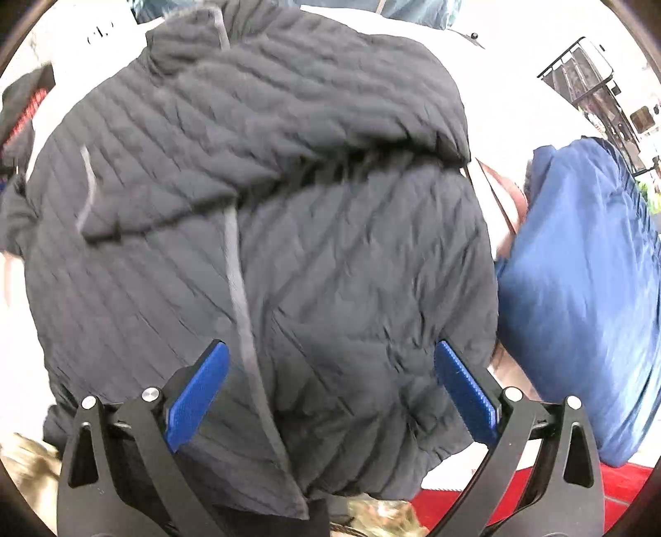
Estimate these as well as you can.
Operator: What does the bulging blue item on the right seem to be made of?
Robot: It looks like a soft, smooth woven fabric.
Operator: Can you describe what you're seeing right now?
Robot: A dark grey quilted jacket with a pale zip lies crumpled in front of my two blue-padded gripper fingers, with a bulging blue fabric item to its right and something red at the bottom right.
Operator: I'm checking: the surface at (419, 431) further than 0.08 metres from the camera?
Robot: yes
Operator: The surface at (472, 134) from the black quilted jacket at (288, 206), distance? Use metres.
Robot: 0.249 metres
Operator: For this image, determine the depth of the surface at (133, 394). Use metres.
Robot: 0.142 metres
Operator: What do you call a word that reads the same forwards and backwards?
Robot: A palindrome
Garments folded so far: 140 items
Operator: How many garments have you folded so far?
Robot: 140 items
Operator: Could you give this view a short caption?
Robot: A gripper reaching over a rumpled quilted jacket.
